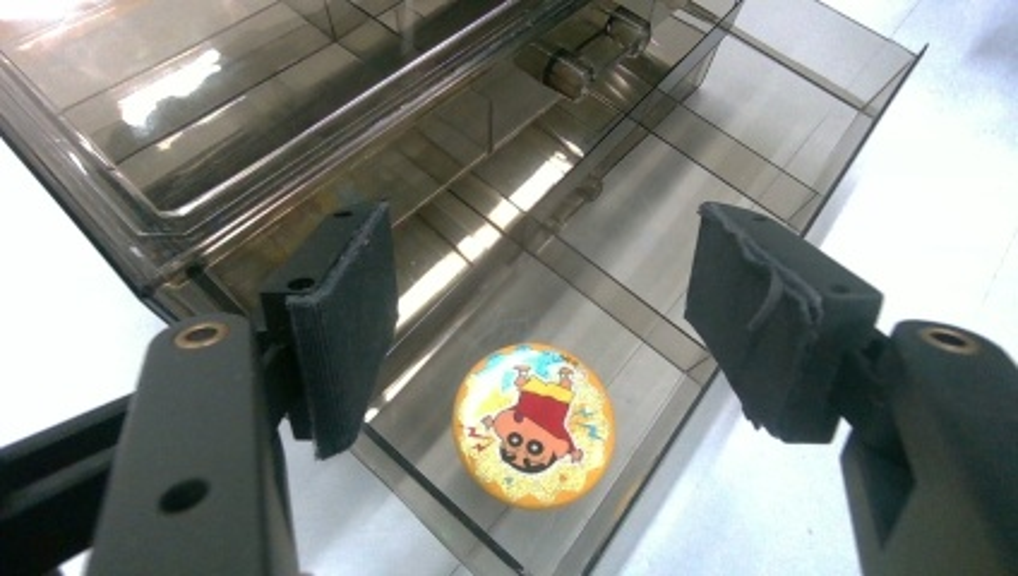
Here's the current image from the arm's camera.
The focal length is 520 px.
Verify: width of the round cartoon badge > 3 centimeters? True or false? true
